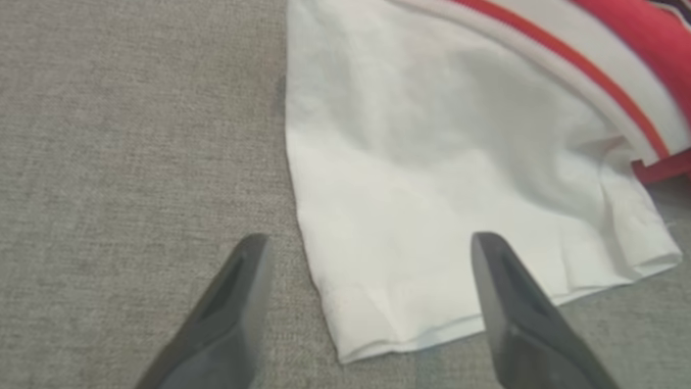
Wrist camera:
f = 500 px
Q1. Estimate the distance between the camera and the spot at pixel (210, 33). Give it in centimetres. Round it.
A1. 19 cm

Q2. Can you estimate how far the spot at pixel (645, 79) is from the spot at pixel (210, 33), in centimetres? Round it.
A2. 15 cm

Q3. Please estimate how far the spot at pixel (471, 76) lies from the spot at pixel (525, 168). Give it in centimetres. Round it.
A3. 4 cm

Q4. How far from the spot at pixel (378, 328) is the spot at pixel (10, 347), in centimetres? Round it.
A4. 9 cm

